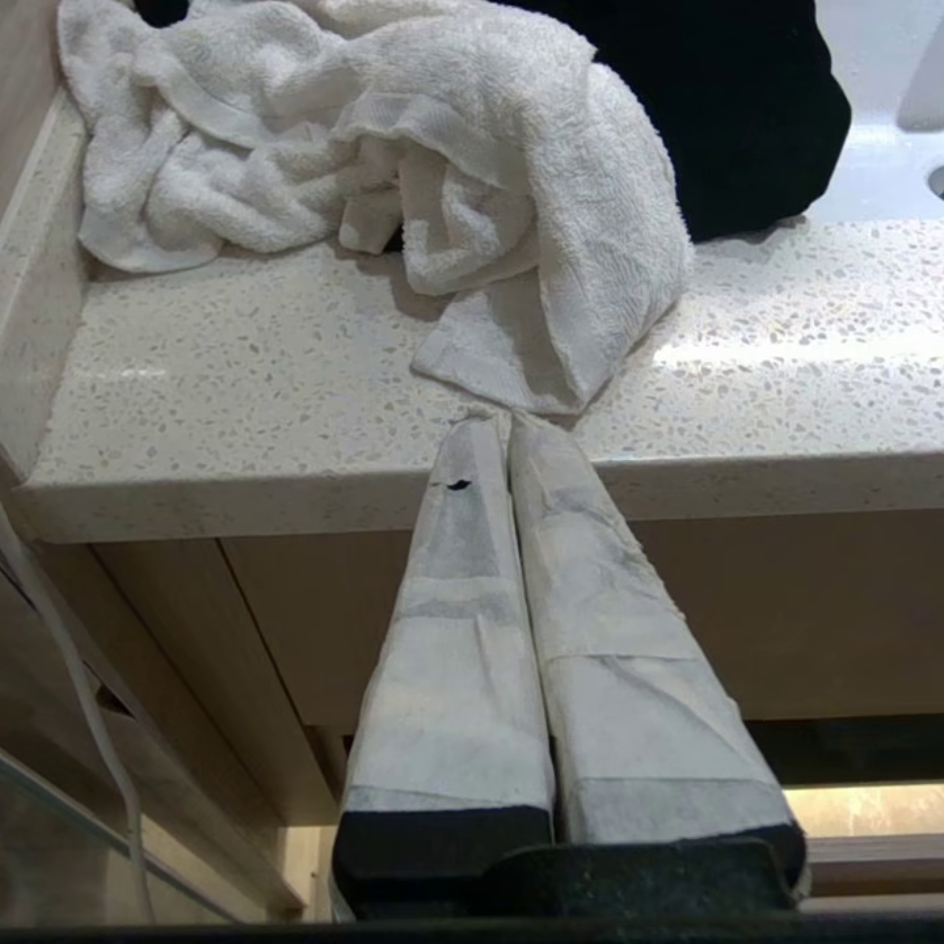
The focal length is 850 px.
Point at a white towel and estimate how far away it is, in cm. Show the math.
Location: (314, 119)
Opposite edges: (60, 46), (684, 267)
Size in pixels = sqrt((684 - 60)**2 + (267 - 46)**2) = 662 px
Real size ~ 29.0 cm
Depth = focal length * real size / size in pixels = 850 * 29.0 / 662 = 37.2 cm
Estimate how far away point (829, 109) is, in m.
0.361
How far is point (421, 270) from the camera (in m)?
0.338
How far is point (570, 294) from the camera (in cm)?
30.3
